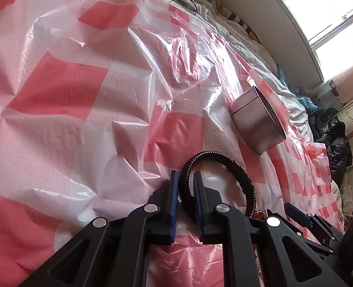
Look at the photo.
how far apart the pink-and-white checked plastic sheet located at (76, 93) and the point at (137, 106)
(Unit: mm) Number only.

44

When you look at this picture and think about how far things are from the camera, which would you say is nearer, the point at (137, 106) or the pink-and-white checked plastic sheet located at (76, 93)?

pink-and-white checked plastic sheet located at (76, 93)

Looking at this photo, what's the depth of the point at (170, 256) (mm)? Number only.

86

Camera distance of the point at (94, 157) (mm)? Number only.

80

